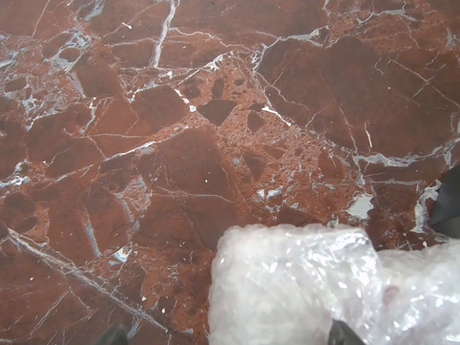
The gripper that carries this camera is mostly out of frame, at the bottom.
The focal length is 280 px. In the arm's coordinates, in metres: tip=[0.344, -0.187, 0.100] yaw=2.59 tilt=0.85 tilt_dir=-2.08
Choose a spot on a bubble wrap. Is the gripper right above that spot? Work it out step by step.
Bubble wrap: pixel (434, 307)
Going straight down, the gripper lands at: (232, 319)
Offset right in the picture ≈ 0.072 m
Offset up in the picture ≈ 0.008 m
Picture right, in the arm's axes = (cos(yaw), sin(yaw)) = (cos(2.59), sin(2.59)) = (-0.852, 0.524)
Picture up, in the arm's axes = (-sin(yaw), cos(yaw)) = (-0.524, -0.852)
Move = offset right · picture right + offset up · picture up = 0.072 · (-0.852, 0.524) + 0.008 · (-0.524, -0.852) = (-0.066, 0.031) m
New position = tip + move = (0.344, -0.187) + (-0.066, 0.031) = (0.278, -0.156) m
Length of the move = √((-0.066)² + 0.031²) = 0.073 m
Lined up (within 0.02 m)? 0.073 ≥ 0.02, so no
